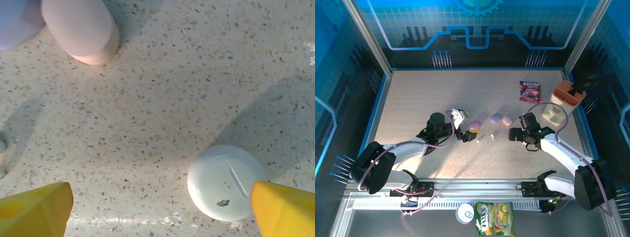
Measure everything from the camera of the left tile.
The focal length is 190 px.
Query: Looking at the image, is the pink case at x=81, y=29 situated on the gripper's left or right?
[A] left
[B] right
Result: [A]
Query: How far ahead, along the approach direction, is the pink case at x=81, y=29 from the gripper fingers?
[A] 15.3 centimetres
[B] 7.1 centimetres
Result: [B]
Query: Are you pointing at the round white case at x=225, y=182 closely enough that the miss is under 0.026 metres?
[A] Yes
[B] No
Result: [B]
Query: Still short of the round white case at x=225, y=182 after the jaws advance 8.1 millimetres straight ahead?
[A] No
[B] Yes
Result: [B]
